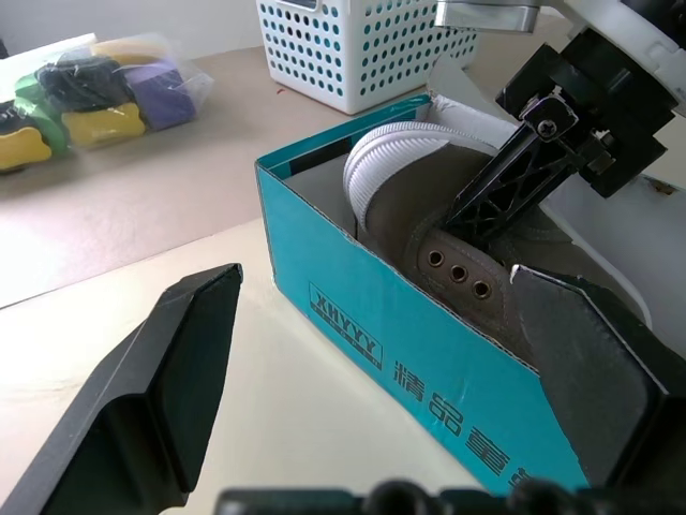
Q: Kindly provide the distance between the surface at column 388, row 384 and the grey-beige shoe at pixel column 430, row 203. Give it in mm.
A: approx 82 mm
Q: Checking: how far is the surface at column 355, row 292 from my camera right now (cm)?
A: Maybe 17.0 cm.
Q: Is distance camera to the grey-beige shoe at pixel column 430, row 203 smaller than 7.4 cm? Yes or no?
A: No.
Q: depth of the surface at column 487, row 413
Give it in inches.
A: Looks like 5.6 in.
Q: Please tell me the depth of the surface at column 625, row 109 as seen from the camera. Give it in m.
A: Estimated at 0.131 m.
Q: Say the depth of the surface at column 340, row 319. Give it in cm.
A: 19.1 cm, roughly.
